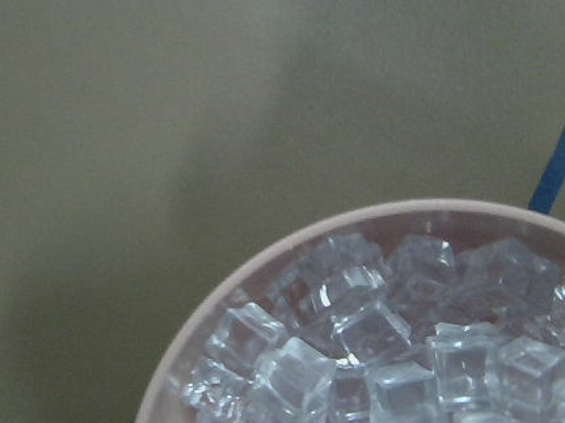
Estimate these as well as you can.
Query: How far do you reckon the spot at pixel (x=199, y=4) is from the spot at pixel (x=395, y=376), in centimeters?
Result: 18.6
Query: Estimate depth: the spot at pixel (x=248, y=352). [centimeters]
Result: 23.4
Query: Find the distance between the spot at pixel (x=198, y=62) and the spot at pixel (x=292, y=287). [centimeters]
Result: 11.9
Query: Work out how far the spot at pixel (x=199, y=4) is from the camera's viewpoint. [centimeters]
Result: 28.2
